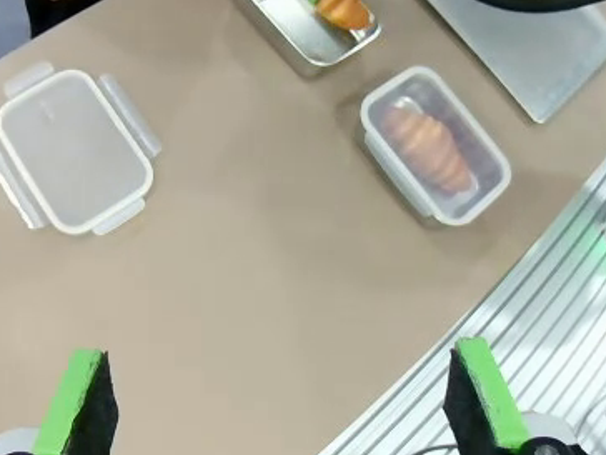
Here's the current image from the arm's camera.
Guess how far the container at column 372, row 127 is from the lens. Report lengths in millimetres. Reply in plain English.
The camera sees the container at column 372, row 127 at a depth of 699 mm.
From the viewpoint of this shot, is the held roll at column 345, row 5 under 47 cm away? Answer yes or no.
No.
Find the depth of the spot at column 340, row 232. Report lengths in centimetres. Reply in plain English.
The distance from the camera to the spot at column 340, row 232 is 71.2 cm.
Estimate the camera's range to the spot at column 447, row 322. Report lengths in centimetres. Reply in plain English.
The spot at column 447, row 322 is at a depth of 71.5 cm.
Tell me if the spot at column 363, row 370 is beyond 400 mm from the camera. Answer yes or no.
Yes.
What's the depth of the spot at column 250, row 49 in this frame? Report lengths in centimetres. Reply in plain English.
Relative to the camera, the spot at column 250, row 49 sits at a depth of 74.8 cm.
